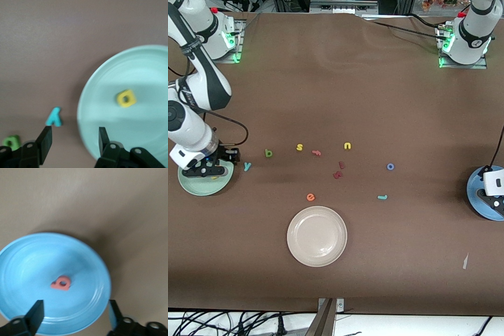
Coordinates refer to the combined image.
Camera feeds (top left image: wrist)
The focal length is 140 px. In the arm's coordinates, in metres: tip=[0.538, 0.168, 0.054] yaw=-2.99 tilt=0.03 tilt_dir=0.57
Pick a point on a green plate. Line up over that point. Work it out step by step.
Green plate: pixel (154, 70)
Spot straight below the gripper: (77, 122)
Error right in the image ≈ 0.117 m
Error up in the image ≈ 0.074 m
Image right, in the arm's axes = (cos(yaw), sin(yaw)) = (cos(-2.99), sin(-2.99)) = (-0.989, -0.151)
Image up, in the arm's axes = (-sin(yaw), cos(yaw)) = (0.151, -0.989)
Move = error right * image right + error up * image up = 0.117 * (-0.989, -0.151) + 0.074 * (0.151, -0.989) = (-0.105, -0.091) m
Target = tip + move = (0.538, 0.168) + (-0.105, -0.091) = (0.433, 0.077) m
Length of the move = sqrt((-0.105)^2 + (-0.091)^2) = 0.139 m
Lined up to begin with (within 0.02 m)? 0.139 >= 0.02, so no
